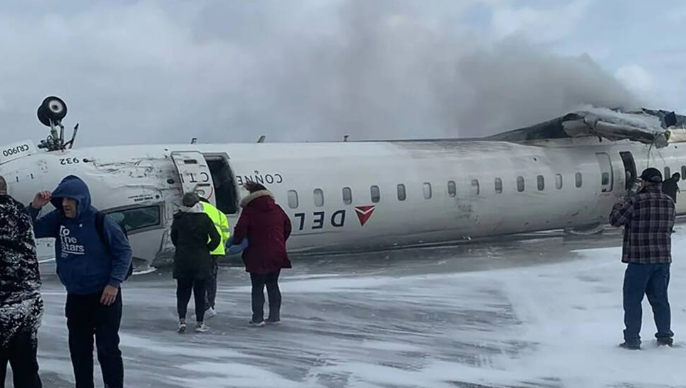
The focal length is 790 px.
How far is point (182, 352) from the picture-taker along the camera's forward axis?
8185 mm

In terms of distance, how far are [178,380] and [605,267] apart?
819 cm

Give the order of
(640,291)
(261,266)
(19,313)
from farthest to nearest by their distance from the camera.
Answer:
1. (261,266)
2. (640,291)
3. (19,313)

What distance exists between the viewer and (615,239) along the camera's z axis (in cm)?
1763

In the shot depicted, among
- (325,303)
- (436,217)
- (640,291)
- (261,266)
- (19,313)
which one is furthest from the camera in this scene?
(436,217)

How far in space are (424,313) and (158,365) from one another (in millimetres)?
3570

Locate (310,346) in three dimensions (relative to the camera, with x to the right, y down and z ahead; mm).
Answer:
(-339, 1592, 8330)

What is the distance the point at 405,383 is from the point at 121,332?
12.9 feet

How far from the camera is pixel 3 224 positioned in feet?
16.9

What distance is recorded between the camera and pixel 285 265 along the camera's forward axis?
9.28 m

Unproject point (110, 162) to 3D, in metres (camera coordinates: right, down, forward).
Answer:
(-4.02, -0.54, 14.04)

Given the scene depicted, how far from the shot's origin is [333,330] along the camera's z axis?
911 cm

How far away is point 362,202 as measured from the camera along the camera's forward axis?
51.0 ft

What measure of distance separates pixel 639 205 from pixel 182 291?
198 inches

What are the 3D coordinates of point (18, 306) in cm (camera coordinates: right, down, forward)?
(-202, 70, 510)

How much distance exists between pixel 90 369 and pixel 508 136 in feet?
47.5

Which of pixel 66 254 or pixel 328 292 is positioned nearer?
pixel 66 254

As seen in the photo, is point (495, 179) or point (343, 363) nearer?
point (343, 363)

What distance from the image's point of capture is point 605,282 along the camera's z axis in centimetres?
1137

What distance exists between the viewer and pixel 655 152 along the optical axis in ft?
62.3

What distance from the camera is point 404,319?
9626 mm

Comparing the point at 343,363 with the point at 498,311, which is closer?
the point at 343,363

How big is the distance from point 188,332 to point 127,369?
5.60ft
